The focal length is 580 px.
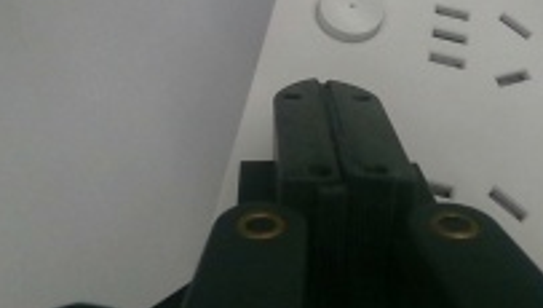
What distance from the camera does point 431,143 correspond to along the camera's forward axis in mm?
117

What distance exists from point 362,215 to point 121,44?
104 millimetres

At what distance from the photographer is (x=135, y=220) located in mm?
137

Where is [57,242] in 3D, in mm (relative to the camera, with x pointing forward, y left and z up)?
(133, 49, -20)

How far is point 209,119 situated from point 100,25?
4.1 centimetres

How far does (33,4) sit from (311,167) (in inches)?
4.59

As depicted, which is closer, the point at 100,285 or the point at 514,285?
the point at 514,285

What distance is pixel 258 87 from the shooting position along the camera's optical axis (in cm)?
11.3

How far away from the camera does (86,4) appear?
0.16 meters

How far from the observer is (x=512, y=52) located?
0.417 ft

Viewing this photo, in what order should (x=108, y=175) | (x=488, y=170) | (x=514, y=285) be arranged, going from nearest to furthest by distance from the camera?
1. (x=514, y=285)
2. (x=488, y=170)
3. (x=108, y=175)

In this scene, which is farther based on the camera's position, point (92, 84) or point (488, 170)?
point (92, 84)

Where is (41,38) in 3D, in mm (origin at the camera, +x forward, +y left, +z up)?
(153, 62, 31)

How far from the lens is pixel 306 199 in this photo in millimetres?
72

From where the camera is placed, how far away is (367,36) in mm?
124

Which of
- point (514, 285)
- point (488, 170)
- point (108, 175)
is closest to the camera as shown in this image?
point (514, 285)

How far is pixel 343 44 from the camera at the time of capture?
0.408ft

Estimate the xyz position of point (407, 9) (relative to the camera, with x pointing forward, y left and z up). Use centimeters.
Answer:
(12.9, -3.1, 3.3)

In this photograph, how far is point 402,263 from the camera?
6.9 centimetres

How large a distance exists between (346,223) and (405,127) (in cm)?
5.1

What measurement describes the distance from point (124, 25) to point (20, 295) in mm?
73

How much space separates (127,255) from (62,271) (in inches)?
0.56

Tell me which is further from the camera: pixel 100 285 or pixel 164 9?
pixel 164 9
